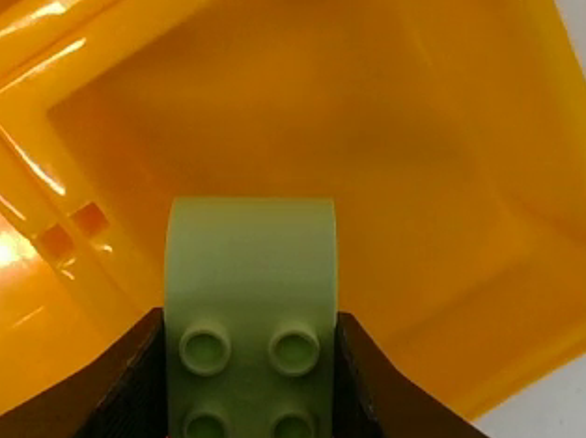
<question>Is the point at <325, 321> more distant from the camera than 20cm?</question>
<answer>No.</answer>
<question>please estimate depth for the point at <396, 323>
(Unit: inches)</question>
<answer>~10.5in.</answer>
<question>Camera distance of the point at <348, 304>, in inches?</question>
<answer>~10.3in.</answer>
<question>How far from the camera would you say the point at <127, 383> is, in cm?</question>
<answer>~10.3cm.</answer>
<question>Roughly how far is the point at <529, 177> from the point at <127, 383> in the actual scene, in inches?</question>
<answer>~6.2in.</answer>
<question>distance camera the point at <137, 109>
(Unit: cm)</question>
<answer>~22.8cm.</answer>
